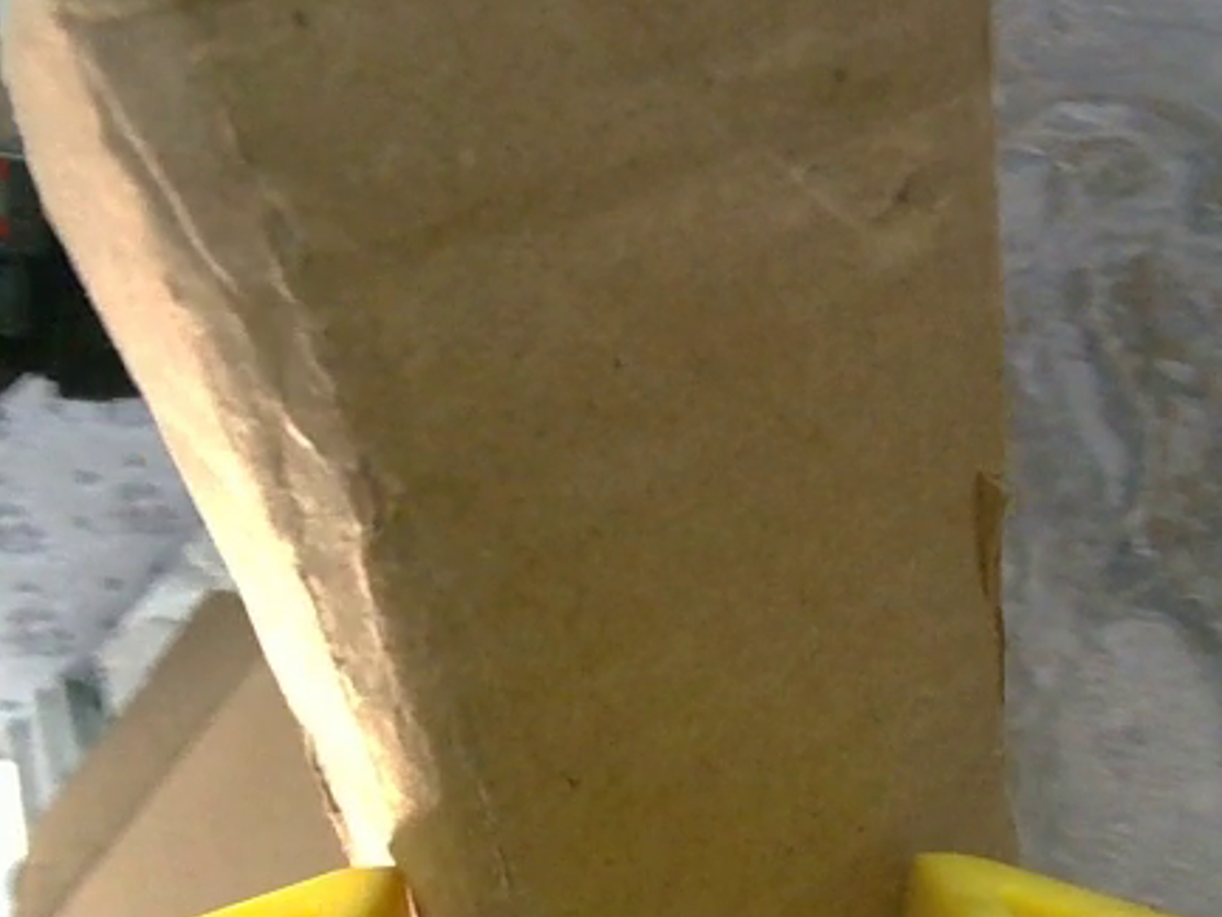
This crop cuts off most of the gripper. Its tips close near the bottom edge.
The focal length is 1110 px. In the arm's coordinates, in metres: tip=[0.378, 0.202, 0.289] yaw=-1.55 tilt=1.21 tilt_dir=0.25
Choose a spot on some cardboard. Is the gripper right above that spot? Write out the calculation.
Cardboard: at (520, 179)
Going straight down, the gripper lands at: (659, 915)
Error right in the picture ≈ 0.023 m (measured parallel to the ground, though from here the point appears left of the landing spot)
Error up in the picture ≈ 0.027 m
Picture right, in the arm's axes = (cos(yaw), sin(yaw)) = (cos(-1.55), sin(-1.55)) = (0.021, -1.000)
Picture up, in the arm's axes = (-sin(yaw), cos(yaw)) = (1.000, 0.021)
Move = error right * picture right + error up * picture up = 0.023 * (0.021, -1.000) + 0.027 * (1.000, 0.021) = (0.027, -0.022) m
Target = tip + move = (0.378, 0.202) + (0.027, -0.022) = (0.405, 0.180) m
Length of the move = sqrt(0.027^2 + (-0.022)^2) = 0.035 m
Lined up (within 0.02 m)? 0.035 >= 0.02, so no
